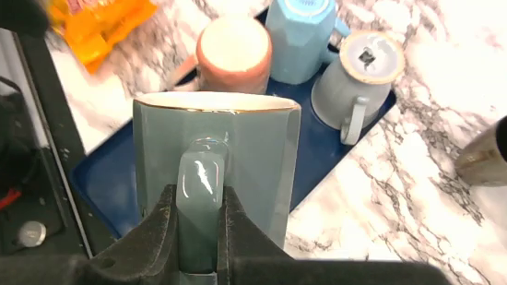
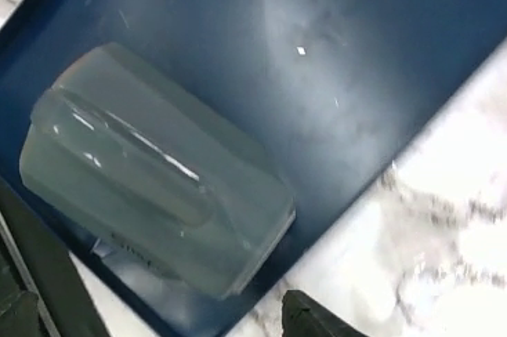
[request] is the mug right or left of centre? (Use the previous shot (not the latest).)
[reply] right
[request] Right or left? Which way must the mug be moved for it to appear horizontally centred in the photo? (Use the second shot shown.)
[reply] right
